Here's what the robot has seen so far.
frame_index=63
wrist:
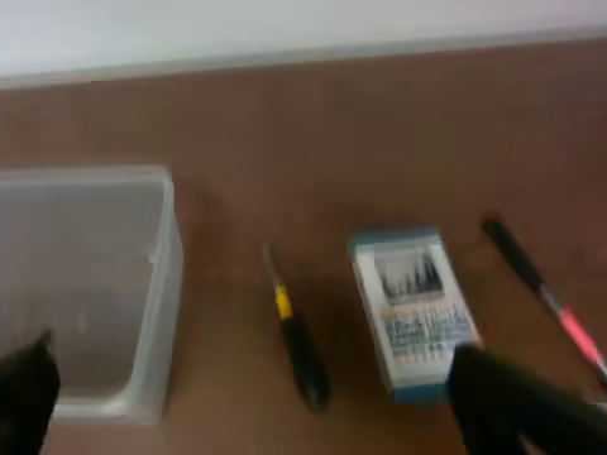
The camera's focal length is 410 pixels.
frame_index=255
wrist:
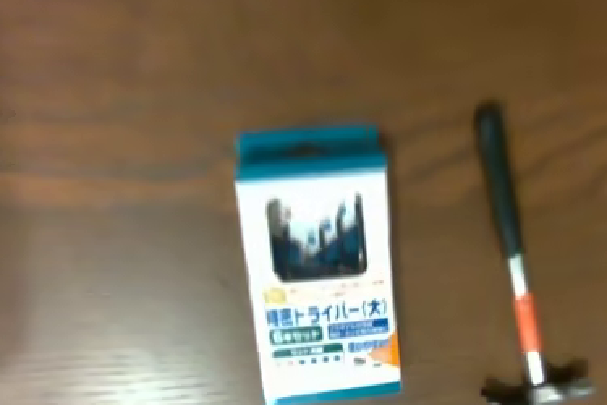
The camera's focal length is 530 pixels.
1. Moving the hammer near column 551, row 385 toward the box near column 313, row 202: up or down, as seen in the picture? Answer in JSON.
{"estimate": "up"}
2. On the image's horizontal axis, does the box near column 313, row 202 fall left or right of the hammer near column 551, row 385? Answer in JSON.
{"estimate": "left"}
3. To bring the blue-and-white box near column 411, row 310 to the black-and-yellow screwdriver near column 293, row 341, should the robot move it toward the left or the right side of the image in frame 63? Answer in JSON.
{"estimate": "left"}
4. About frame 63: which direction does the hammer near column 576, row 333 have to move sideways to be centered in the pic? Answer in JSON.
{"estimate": "left"}
